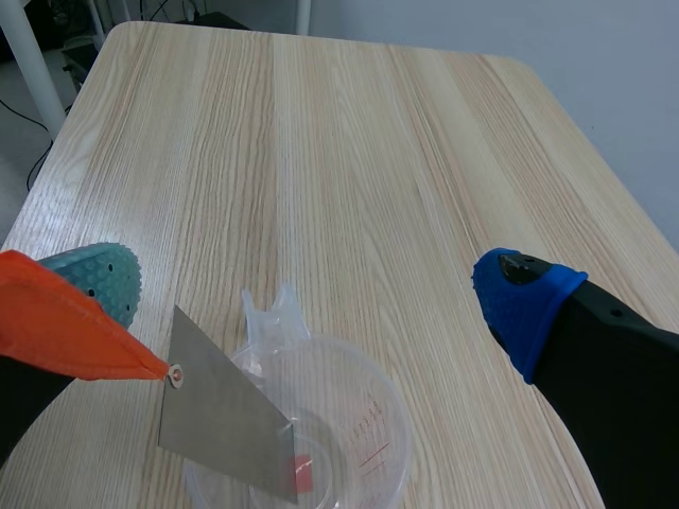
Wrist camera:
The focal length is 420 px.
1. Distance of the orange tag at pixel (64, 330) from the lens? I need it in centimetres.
7.0 cm
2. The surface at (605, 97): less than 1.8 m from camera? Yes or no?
yes
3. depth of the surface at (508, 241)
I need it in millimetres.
380 mm
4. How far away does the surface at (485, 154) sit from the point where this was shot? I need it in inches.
18.2 in
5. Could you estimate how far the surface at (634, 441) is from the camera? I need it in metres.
0.070 m
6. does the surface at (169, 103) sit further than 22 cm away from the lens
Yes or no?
yes
